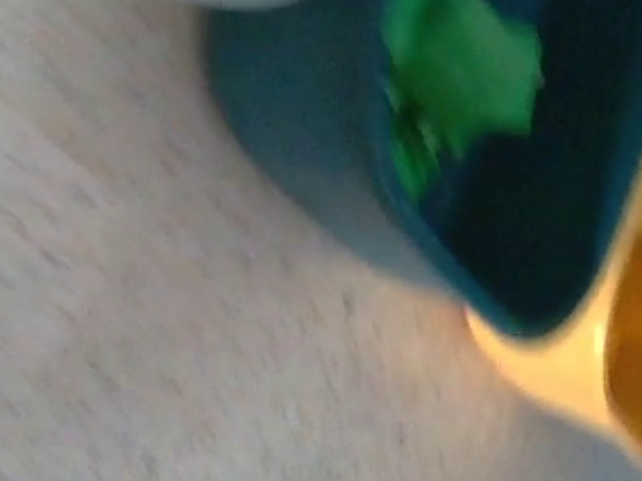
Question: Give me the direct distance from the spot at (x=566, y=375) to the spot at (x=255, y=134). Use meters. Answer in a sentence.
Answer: Taking depth into account, the spot at (x=566, y=375) and the spot at (x=255, y=134) are 0.165 m apart.

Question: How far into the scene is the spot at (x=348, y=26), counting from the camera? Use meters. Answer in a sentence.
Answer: The distance between the lens and the spot at (x=348, y=26) is 0.183 m.

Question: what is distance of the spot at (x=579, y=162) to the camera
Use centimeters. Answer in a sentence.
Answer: The spot at (x=579, y=162) lies at roughly 31.6 cm from the camera.

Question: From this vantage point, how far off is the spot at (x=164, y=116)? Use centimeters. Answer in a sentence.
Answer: The spot at (x=164, y=116) appears at a camera distance of 22.5 cm.

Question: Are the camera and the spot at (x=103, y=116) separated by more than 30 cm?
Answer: No

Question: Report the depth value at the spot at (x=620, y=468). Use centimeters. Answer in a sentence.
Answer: Relative to the camera, the spot at (x=620, y=468) sits at a depth of 56.6 cm.

